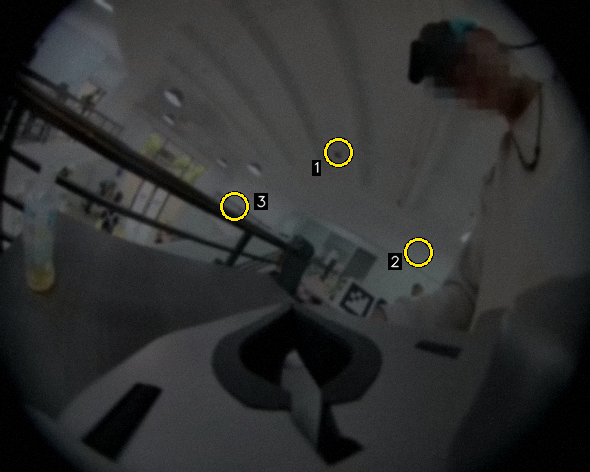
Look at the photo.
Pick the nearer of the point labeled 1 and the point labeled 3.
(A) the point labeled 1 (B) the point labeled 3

(A) the point labeled 1

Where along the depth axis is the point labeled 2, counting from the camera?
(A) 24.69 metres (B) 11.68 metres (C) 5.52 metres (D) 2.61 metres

(D) 2.61 metres

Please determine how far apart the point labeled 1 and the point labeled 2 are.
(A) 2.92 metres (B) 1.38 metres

(A) 2.92 metres

